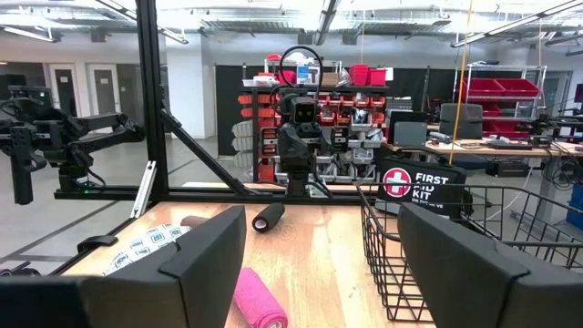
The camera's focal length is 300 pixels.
| the surface at [114, 107] camera range (cm) | 482 |
| closer to viewer the surface at [26, 244] vs the surface at [287, 277] | surface at [287, 277] |
| viewer distance to the surface at [62, 138] (cm) | 71 |
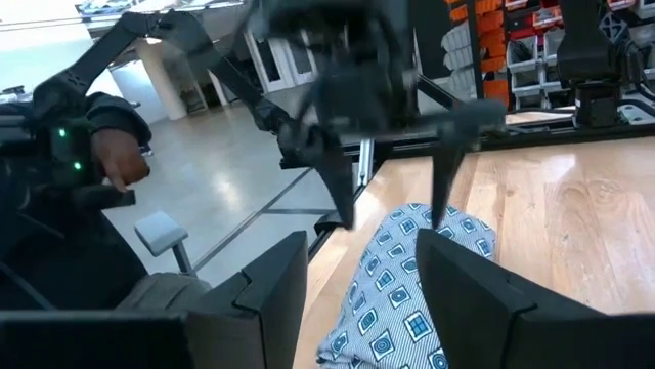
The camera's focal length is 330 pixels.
| the surface at [58, 29] camera range (cm) | 430 |
| closer to viewer the surface at [400, 351] vs the surface at [602, 86] | surface at [400, 351] |
| viewer distance to the surface at [587, 248] (cm) | 33 |
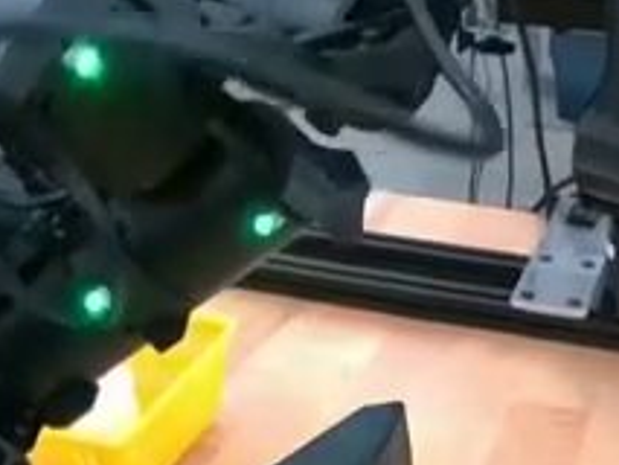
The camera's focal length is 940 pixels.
| the surface at [91, 425] camera range (cm) | 50 |
| closer to viewer the surface at [280, 47] vs the surface at [582, 33] | surface at [280, 47] |
| viewer distance to the surface at [341, 196] (cm) | 34 |
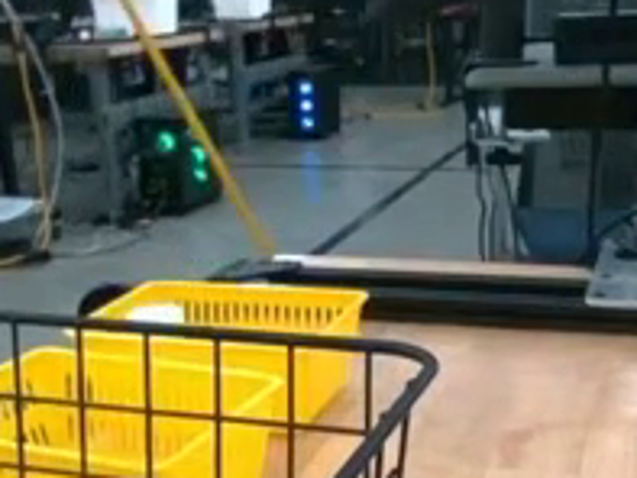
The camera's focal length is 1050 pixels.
| the surface at [182, 295] camera range (cm) | 67 |
| closer to viewer the surface at [1, 460] vs the surface at [499, 156] | surface at [1, 460] |
| viewer distance to the surface at [438, 298] (cm) | 80 |
